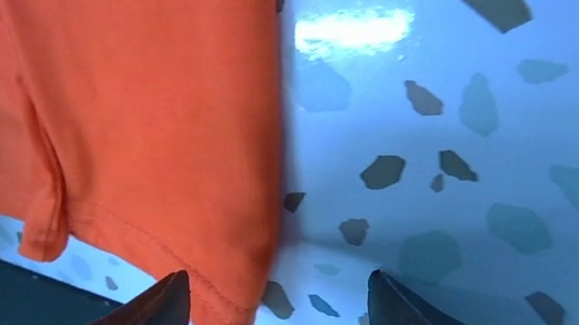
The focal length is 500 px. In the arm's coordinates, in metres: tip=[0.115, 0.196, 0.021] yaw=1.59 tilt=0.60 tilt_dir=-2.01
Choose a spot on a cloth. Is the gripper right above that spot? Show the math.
Cloth: at (82, 62)
Spot straight below the gripper: (305, 253)
Error right in the picture ≈ -0.080 m
Error up in the picture ≈ 0.052 m
Picture right, in the arm's axes = (cos(yaw), sin(yaw)) = (cos(1.59), sin(1.59)) = (-0.019, 1.000)
Picture up, in the arm's axes = (-sin(yaw), cos(yaw)) = (-1.000, -0.019)
Move = error right · picture right + error up · picture up = -0.080 · (-0.019, 1.000) + 0.052 · (-1.000, -0.019) = (-0.050, -0.081) m
New position = tip + move = (0.115, 0.196) + (-0.050, -0.081) = (0.065, 0.115) m
Length of the move = √((-0.050)² + (-0.081)²) = 0.095 m
Lined up (within 0.02 m)? 0.095 ≥ 0.02, so no
